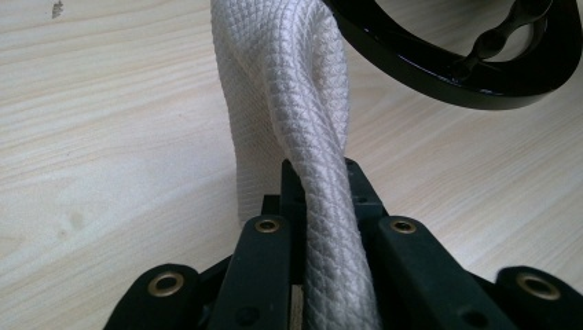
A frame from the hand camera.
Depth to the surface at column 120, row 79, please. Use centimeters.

19.1 cm

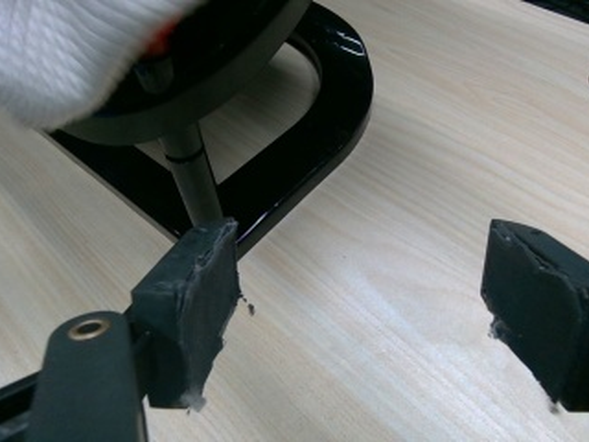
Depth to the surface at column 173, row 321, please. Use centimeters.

6.7 cm

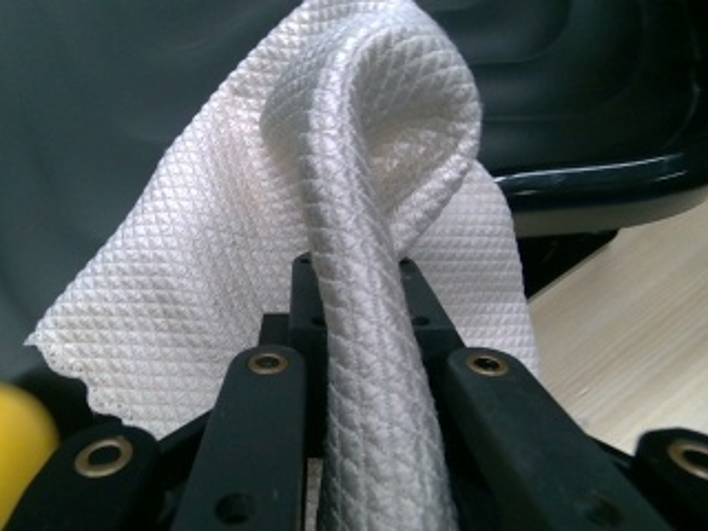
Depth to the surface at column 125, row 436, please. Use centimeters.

5.9 cm

